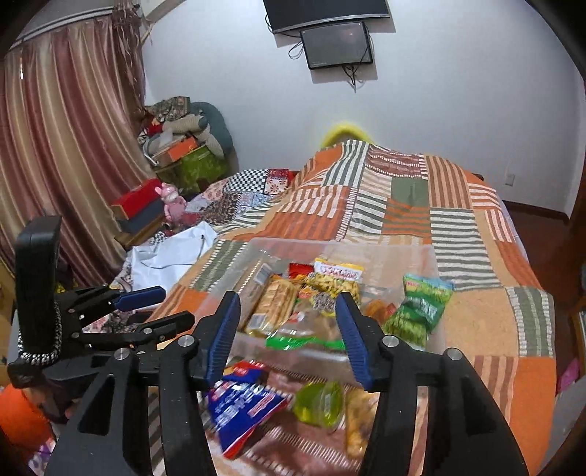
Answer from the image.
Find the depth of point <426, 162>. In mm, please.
575 mm
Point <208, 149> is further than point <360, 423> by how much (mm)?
1383 mm
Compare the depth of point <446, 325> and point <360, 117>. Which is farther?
point <360, 117>
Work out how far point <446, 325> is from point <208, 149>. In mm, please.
1719 mm
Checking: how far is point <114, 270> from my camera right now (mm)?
1394 mm
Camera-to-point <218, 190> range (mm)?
1132 mm
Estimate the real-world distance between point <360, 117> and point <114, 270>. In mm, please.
2093 mm
